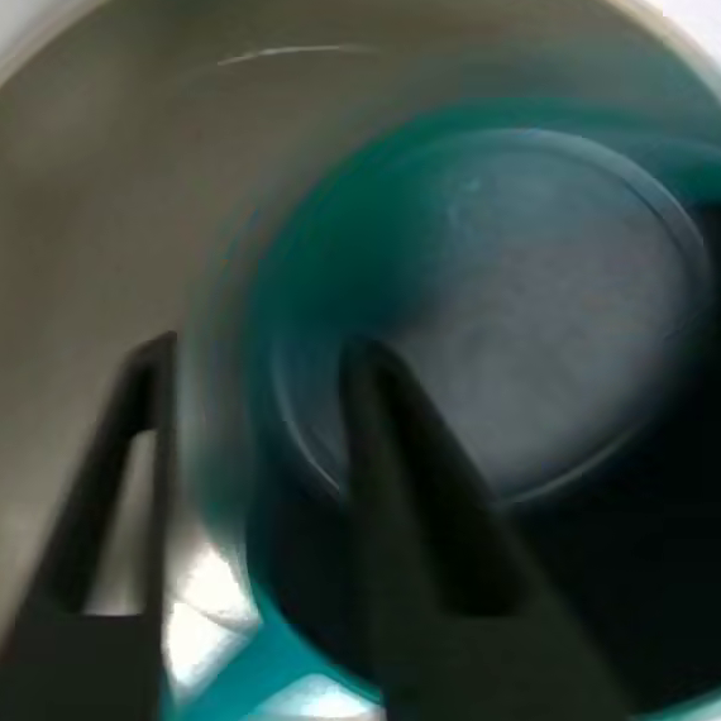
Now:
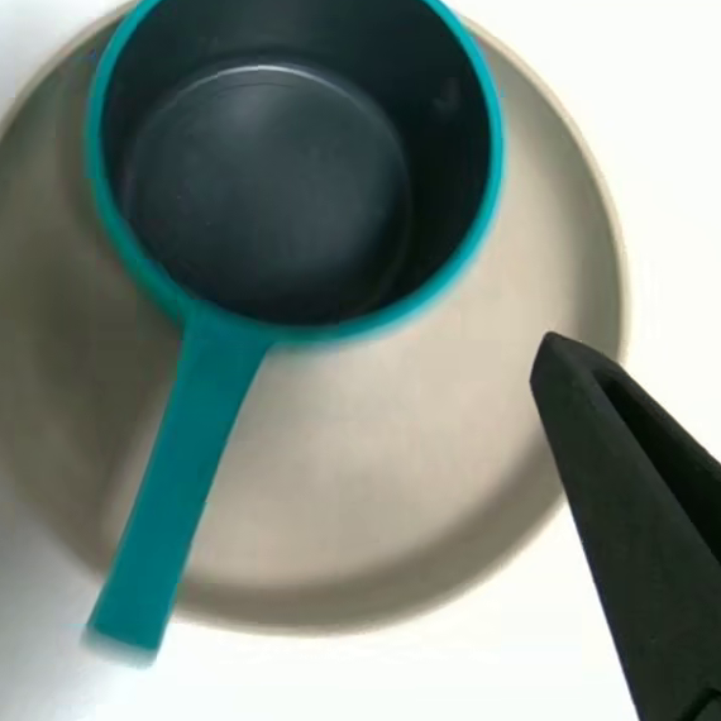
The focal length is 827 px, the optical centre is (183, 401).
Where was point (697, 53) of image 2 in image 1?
out of view
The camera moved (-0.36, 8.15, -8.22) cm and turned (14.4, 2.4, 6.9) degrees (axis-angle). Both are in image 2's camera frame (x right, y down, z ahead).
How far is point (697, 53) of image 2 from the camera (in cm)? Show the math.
Match in image 1: out of view, so can't triangulate
Estimated depth: about 31.4 cm
